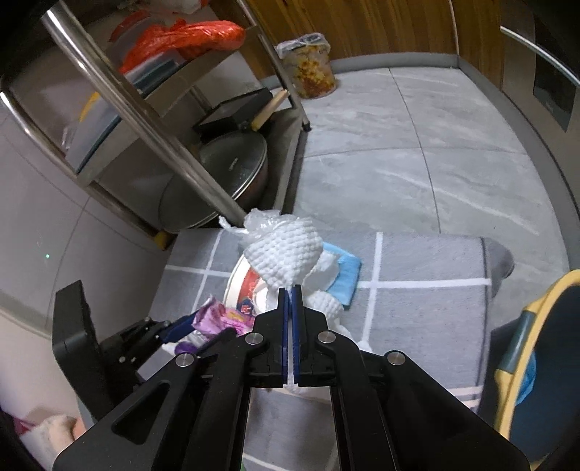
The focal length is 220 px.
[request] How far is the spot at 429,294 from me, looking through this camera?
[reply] 193 millimeters
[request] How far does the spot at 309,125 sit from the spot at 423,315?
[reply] 777 millimeters
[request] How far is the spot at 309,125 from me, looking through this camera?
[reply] 768 millimeters
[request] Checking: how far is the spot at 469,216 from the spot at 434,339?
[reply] 404 millimeters
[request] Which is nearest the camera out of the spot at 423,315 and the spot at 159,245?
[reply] the spot at 423,315
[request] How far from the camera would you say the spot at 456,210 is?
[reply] 429 millimeters
